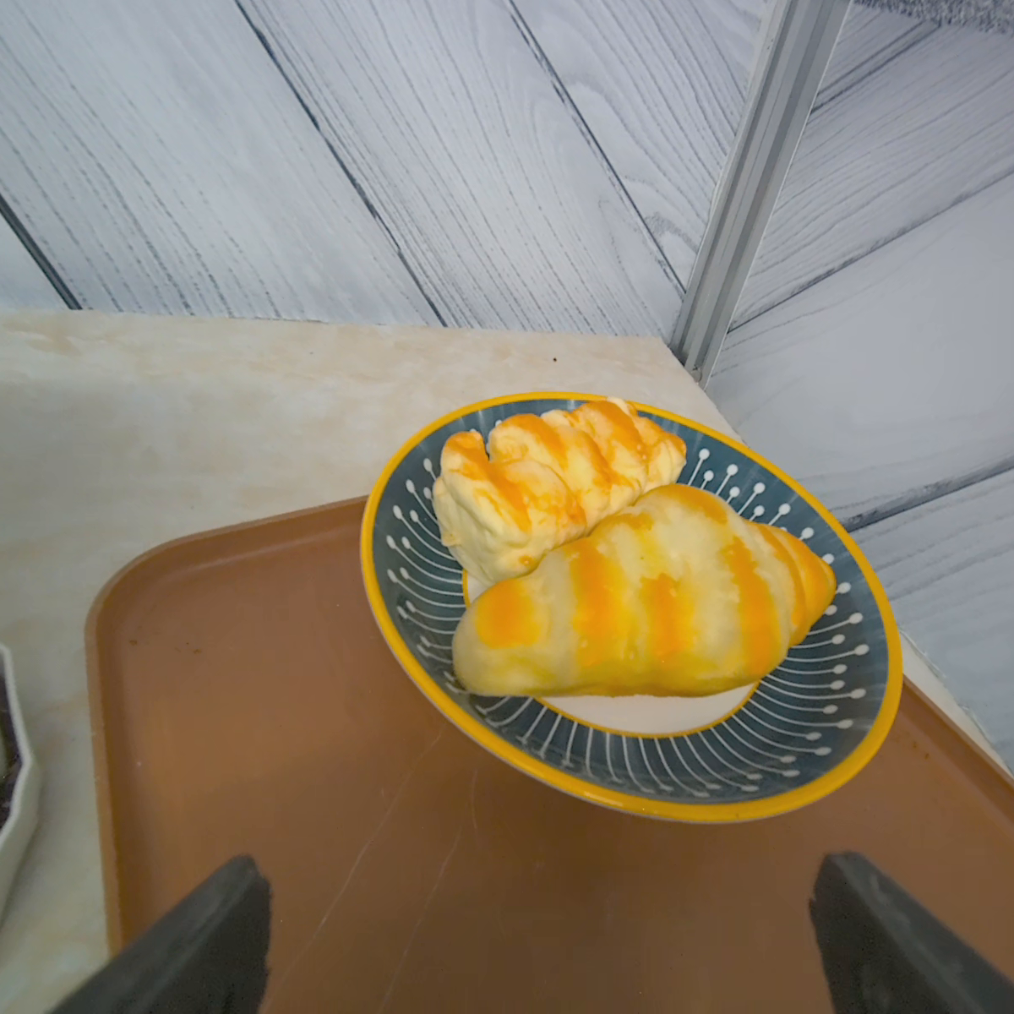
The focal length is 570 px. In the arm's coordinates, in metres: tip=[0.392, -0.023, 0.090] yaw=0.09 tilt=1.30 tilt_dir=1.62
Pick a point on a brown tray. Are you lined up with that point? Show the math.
Brown tray: at (460, 892)
Spot straight below the gripper: (503, 985)
Offset right in the image ~ -0.012 m
Offset up in the image ~ 0.019 m
Image right, in the arm's axes = (cos(yaw), sin(yaw)) = (cos(0.09), sin(0.09)) = (0.996, 0.090)
Image up, in the arm's axes = (-sin(yaw), cos(yaw)) = (-0.090, 0.996)
Move = offset right * image right + offset up * image up = -0.012 * (0.996, 0.090) + 0.019 * (-0.090, 0.996) = (-0.014, 0.018) m
Target = tip + move = (0.392, -0.023) + (-0.014, 0.018) = (0.378, -0.005) m
Length of the move = sqrt((-0.014)**2 + 0.018**2) = 0.023 m
Lined up (within 0.02 m)? 0.023 >= 0.02, so no
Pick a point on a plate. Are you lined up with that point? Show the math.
Plate: at (737, 755)
Spot straight below the gripper: (503, 985)
Offset right in the image ~ 0.071 m
Offset up in the image ~ 0.058 m
Image right, in the arm's axes = (cos(yaw), sin(yaw)) = (cos(0.09), sin(0.09)) = (0.996, 0.090)
Image up, in the arm's axes = (-sin(yaw), cos(yaw)) = (-0.090, 0.996)
Move = offset right * image right + offset up * image up = 0.071 * (0.996, 0.090) + 0.058 * (-0.090, 0.996) = (0.065, 0.064) m
Target = tip + move = (0.392, -0.023) + (0.065, 0.064) = (0.457, 0.041) m
Length of the move = sqrt(0.065**2 + 0.064**2) = 0.091 m
Lined up (within 0.02 m)? 0.091 >= 0.02, so no
